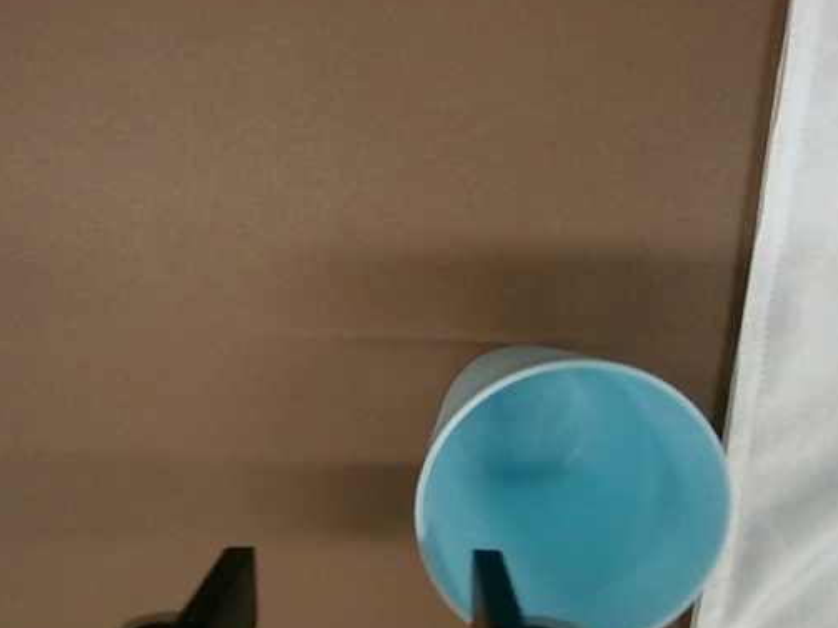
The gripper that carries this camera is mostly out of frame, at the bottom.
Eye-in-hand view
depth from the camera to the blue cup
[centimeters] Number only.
23.5
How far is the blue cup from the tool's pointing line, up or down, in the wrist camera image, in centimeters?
up: 1.9
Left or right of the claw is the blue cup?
right
